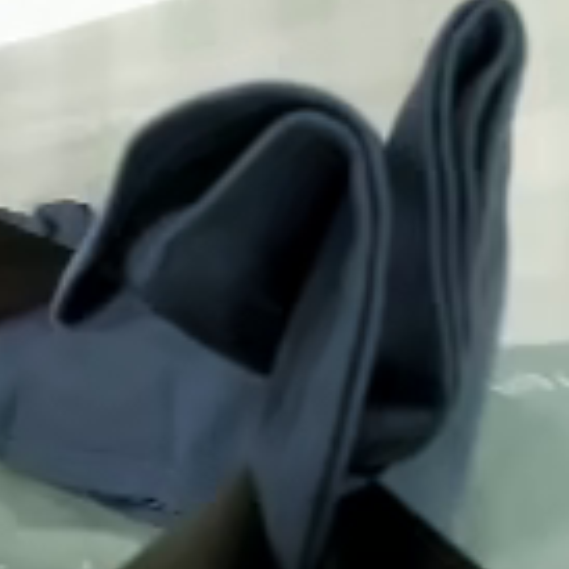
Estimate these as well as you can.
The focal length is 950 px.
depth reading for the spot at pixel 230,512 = 0.157 m.
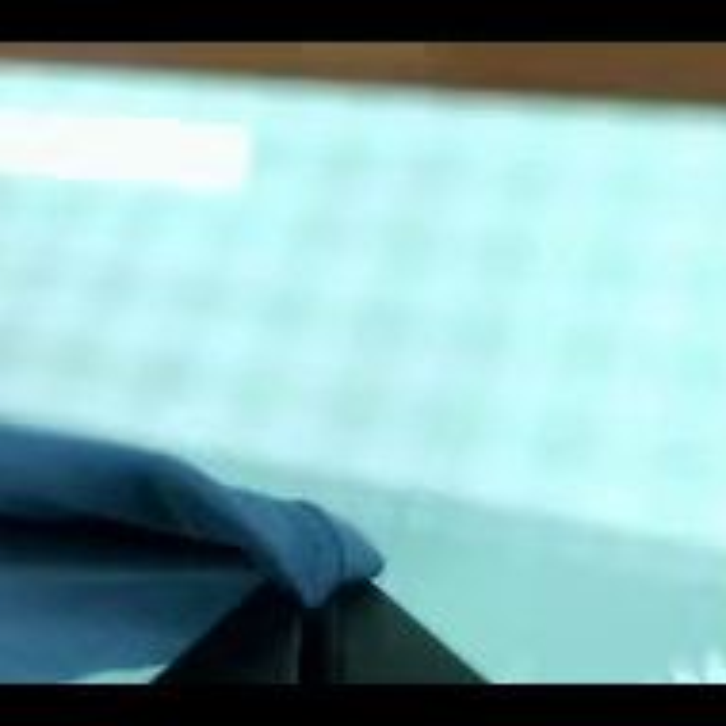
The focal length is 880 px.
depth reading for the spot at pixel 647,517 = 0.595 m.
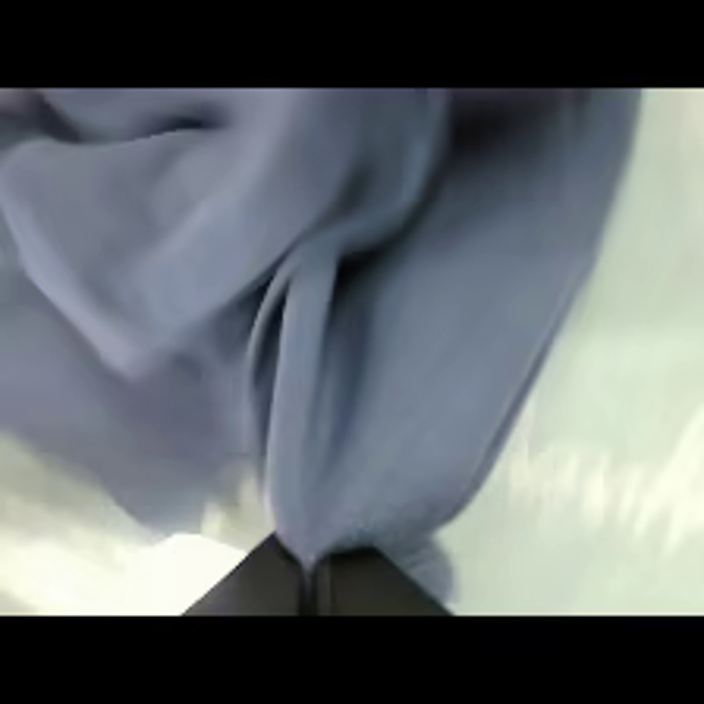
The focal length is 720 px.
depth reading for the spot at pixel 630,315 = 0.272 m.
